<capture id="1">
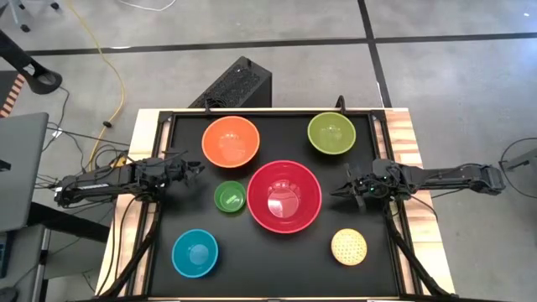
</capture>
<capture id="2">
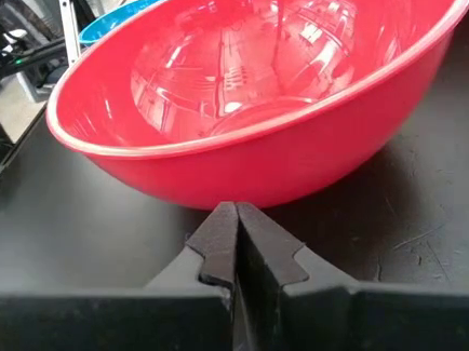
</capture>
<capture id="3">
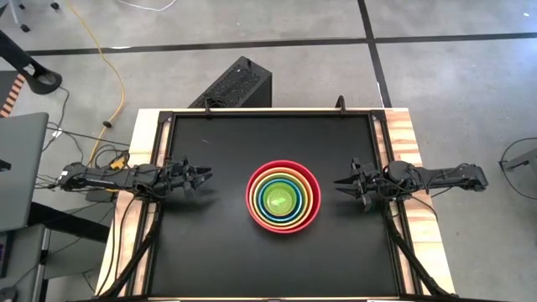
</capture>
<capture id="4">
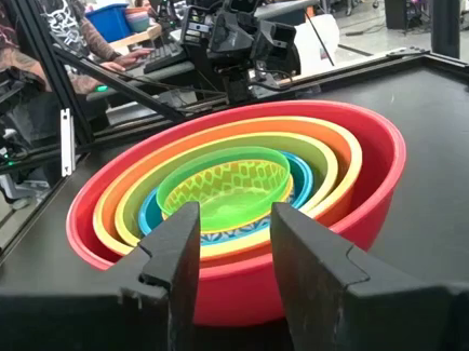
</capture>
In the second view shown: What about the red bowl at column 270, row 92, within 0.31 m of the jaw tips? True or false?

True.

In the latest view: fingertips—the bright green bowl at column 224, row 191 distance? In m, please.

0.228

